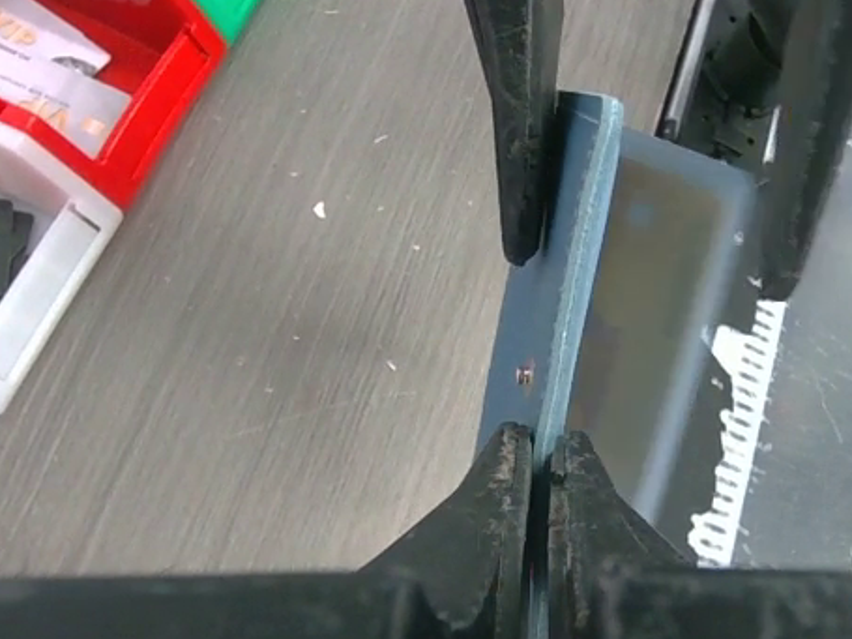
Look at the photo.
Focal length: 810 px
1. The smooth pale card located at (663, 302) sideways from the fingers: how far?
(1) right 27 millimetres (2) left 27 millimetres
(1)
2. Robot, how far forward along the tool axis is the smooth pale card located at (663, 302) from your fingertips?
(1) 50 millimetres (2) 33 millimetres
(2)
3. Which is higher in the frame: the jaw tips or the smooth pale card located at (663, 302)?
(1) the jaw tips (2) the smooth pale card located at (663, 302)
(2)
